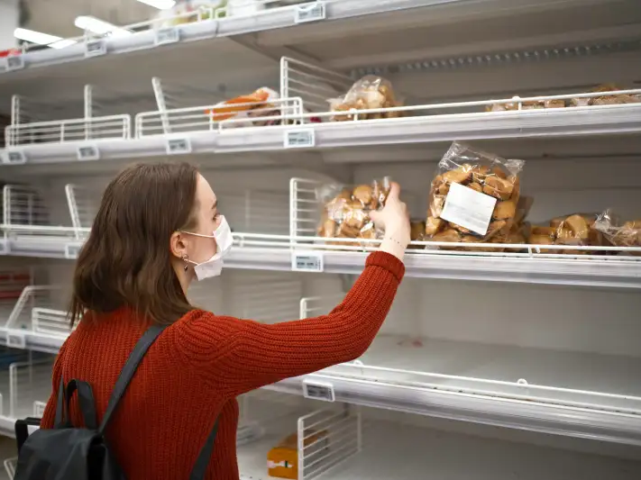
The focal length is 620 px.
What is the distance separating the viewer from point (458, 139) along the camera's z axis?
1.57m

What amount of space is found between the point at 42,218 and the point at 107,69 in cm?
114

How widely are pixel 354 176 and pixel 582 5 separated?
1.01 m

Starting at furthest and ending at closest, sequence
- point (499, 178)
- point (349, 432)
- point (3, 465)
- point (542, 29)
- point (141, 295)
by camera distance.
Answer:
point (3, 465), point (349, 432), point (542, 29), point (499, 178), point (141, 295)

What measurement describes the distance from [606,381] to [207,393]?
110 cm

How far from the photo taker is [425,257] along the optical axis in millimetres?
1614

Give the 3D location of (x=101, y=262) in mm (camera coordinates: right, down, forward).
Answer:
(-451, 46, 1274)

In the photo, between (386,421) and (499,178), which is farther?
(386,421)

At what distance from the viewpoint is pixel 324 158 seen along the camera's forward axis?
231 centimetres

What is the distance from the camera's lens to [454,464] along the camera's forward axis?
2.02 m

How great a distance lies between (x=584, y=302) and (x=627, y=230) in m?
0.59

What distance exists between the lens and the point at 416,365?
6.22 feet

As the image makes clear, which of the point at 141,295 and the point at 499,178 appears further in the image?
the point at 499,178

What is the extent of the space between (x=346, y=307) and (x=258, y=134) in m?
0.75

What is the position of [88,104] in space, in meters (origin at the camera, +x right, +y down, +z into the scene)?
(-0.89, -0.52, 2.39)

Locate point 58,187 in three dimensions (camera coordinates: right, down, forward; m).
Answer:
(-1.39, -0.28, 3.29)

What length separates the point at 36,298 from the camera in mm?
3219

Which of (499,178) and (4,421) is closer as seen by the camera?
(499,178)

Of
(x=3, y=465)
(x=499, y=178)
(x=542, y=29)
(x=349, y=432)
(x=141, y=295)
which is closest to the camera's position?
(x=141, y=295)

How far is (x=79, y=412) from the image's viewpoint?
4.16ft

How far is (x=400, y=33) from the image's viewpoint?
201 cm

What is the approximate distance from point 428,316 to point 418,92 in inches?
32.7

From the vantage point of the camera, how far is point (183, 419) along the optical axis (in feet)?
4.01
